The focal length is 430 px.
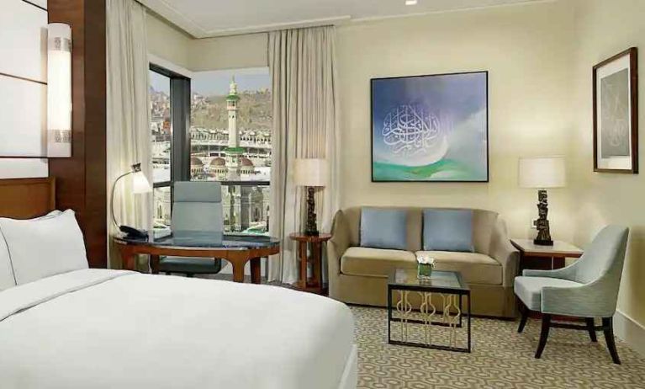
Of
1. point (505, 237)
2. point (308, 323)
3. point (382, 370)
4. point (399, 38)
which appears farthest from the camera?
point (399, 38)

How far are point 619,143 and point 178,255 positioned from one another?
3.54m

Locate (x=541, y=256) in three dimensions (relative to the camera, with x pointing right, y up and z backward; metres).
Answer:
(1.88, -0.53, -3.70)

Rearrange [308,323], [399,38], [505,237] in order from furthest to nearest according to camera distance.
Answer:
1. [399,38]
2. [505,237]
3. [308,323]

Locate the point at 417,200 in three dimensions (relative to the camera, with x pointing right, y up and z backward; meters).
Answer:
(1.03, -0.07, -4.67)

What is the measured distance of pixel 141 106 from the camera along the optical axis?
165 inches

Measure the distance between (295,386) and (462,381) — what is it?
1.60 meters

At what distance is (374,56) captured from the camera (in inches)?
187

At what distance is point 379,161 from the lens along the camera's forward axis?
4.72m

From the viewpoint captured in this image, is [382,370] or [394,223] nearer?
[382,370]

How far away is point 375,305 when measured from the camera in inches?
160

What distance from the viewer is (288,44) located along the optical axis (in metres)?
4.90

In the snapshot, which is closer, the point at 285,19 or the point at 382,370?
the point at 382,370

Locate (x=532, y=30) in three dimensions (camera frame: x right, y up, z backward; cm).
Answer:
(211, 164, -434)

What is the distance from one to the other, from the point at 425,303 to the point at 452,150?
1.78m

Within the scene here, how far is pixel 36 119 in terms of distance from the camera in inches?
125

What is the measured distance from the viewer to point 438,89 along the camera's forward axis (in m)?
4.53

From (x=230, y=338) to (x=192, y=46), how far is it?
456 centimetres

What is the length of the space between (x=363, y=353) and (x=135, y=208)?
8.25ft

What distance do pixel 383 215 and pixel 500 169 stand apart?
1.29 metres

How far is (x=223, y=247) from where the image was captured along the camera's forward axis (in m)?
3.39

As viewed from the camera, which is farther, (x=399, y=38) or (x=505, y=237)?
(x=399, y=38)

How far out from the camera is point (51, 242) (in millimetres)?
2625
